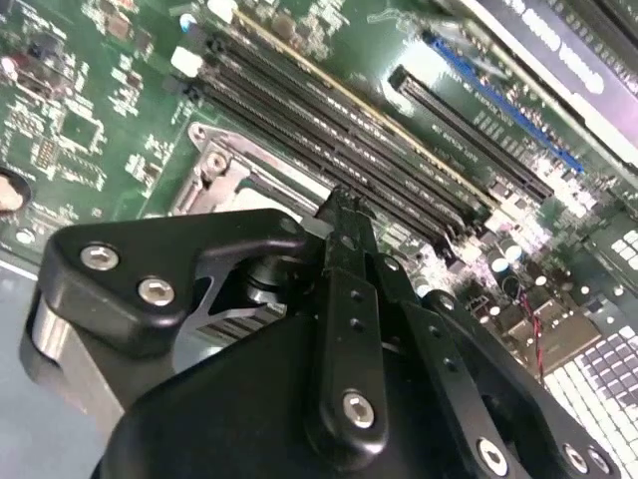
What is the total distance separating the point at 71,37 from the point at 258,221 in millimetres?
120

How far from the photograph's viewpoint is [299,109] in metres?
0.166

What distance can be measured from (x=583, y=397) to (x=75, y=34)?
27.6cm

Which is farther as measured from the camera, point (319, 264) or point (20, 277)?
point (20, 277)

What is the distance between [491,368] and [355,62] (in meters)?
0.123

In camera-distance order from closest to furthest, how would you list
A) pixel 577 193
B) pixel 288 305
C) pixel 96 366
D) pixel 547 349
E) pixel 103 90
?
pixel 96 366 < pixel 288 305 < pixel 103 90 < pixel 577 193 < pixel 547 349

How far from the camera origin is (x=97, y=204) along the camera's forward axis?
0.638 feet

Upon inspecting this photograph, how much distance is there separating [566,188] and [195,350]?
0.218 meters

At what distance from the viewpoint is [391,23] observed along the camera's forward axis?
0.150 meters

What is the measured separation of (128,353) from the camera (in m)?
0.068

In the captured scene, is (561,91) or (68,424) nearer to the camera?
(561,91)

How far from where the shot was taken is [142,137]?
17.6 centimetres

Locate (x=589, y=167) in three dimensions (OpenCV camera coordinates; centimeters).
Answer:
(12.5, -3.2, 17.9)

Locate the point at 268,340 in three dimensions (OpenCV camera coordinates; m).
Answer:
(-0.009, 0.020, 0.077)

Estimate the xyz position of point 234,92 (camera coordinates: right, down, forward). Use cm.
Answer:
(-3.4, -6.0, 16.2)

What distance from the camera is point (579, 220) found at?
197mm

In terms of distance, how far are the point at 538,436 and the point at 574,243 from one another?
0.158m

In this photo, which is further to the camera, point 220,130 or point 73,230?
point 220,130

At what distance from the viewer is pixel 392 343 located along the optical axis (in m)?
0.095

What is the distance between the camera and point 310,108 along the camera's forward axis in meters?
0.165

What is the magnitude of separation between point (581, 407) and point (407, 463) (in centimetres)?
17.3

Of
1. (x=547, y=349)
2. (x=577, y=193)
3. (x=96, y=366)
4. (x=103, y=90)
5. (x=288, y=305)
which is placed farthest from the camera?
(x=547, y=349)

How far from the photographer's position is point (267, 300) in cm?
10.8
